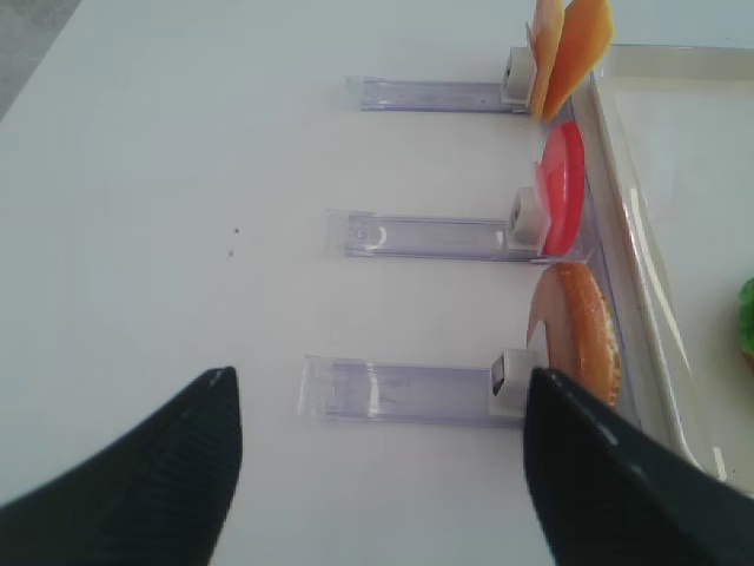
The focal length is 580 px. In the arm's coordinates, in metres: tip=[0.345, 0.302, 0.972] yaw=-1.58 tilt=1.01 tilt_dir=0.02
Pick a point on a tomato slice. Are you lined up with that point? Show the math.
Tomato slice: at (561, 165)
Where the gripper would land, going straight down: (396, 560)
Error right in the picture ≈ 0.101 m
Error up in the picture ≈ 0.191 m
Picture right, in the arm's axes = (cos(yaw), sin(yaw)) = (cos(-1.58), sin(-1.58)) = (-0.009, -1.000)
Picture up, in the arm's axes = (-sin(yaw), cos(yaw)) = (1.000, -0.009)
Move = error right × picture right + error up × picture up = 0.101 × (-0.009, -1.000) + 0.191 × (1.000, -0.009) = (0.190, -0.103) m
Target = tip + move = (0.345, 0.302) + (0.190, -0.103) = (0.535, 0.199) m
Distance to move = √(0.190² + (-0.103)²) = 0.216 m
Lined up (within 0.02 m)? 0.216 ≥ 0.02, so no
